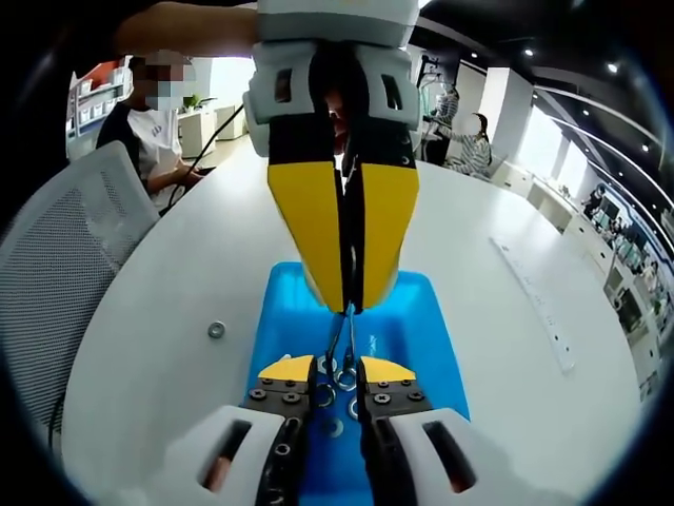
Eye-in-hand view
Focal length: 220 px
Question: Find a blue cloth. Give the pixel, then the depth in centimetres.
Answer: This image doesn't seem to have a blue cloth in it.

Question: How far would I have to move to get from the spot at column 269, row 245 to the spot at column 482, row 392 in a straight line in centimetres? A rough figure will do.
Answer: That's roughly 27 cm.

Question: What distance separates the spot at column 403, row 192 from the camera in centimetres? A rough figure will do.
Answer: It's roughly 7 cm from the lens.

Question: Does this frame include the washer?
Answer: yes

